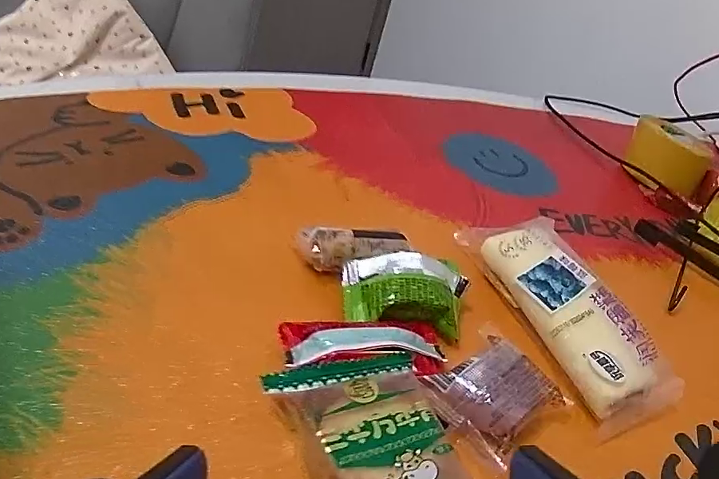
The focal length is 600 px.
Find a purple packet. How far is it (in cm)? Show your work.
Position in the image: (495, 389)
Endpoints: (467, 360), (528, 423)
Span in pixels = √((528 - 467)² + (423 - 360)²) = 88 px
Actual span ≈ 3.6 cm
Distance = focal length × actual span / span in pixels = 600 × 3.6 / 88 = 24.5 cm
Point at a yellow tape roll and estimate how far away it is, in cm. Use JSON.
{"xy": [670, 152], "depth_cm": 46.5}
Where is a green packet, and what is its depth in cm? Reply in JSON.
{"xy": [403, 290], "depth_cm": 26.6}
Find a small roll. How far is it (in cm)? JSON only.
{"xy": [342, 247], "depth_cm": 28.7}
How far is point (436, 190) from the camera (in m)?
0.39
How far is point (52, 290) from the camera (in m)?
0.25
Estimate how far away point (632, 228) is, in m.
0.42
